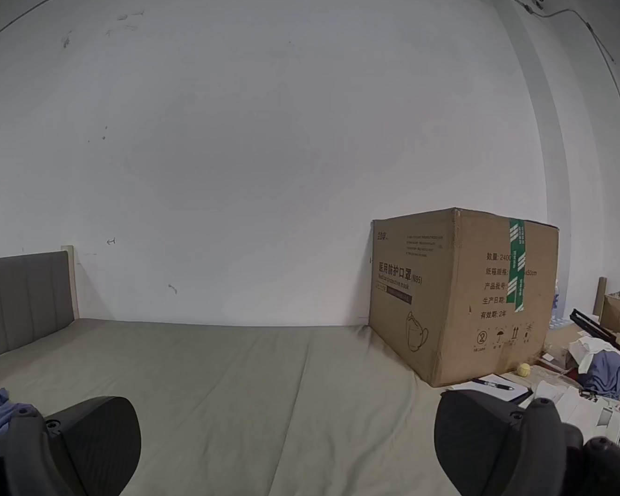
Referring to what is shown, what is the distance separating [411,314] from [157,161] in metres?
1.24

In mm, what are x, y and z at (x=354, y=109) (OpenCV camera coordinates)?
(229, -681, 1196)

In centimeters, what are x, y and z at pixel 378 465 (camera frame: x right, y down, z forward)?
(13.3, 37.9, 35.7)

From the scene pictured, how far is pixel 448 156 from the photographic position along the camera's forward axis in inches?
50.27

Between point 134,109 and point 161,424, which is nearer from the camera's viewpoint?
point 161,424

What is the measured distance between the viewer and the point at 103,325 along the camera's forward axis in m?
0.94

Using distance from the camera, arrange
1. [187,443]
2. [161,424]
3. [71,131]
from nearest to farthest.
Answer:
[187,443], [161,424], [71,131]

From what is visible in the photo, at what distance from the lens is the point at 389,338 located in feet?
3.20

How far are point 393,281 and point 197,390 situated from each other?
77.4 centimetres

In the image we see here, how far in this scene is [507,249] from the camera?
2.124 ft

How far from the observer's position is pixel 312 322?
1.20 m

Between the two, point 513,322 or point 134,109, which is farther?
point 134,109

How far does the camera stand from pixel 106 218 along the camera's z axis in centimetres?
103.0

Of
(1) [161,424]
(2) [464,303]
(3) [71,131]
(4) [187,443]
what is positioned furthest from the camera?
(3) [71,131]

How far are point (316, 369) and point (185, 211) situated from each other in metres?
0.87

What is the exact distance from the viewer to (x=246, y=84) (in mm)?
1117

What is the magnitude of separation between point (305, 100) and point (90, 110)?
1.16 meters

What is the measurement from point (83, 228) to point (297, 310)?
1164mm

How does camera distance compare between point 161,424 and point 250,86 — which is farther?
point 250,86

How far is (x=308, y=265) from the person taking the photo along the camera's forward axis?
1.19 meters

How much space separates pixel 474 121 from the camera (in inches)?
50.85

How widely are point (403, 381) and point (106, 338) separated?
3.590 ft

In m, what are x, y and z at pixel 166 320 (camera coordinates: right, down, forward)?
(-0.671, 0.336, 1.090)
